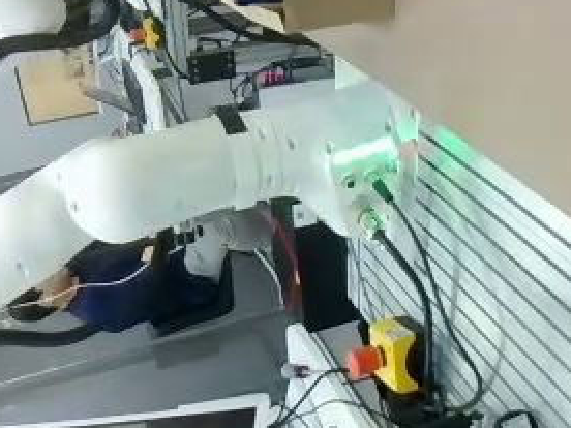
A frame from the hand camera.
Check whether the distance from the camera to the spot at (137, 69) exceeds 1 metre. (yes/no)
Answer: Yes
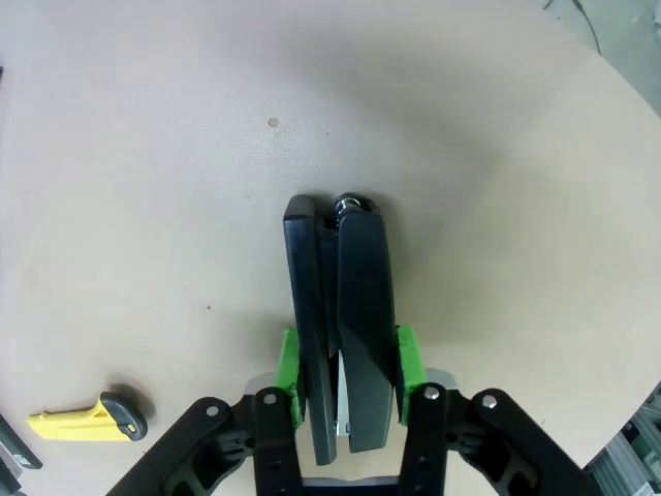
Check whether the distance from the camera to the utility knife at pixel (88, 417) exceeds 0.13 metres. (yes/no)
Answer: Yes
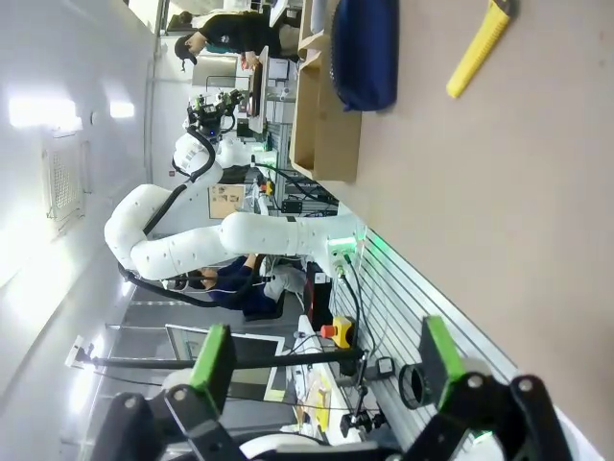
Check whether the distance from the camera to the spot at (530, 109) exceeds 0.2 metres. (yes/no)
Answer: Yes
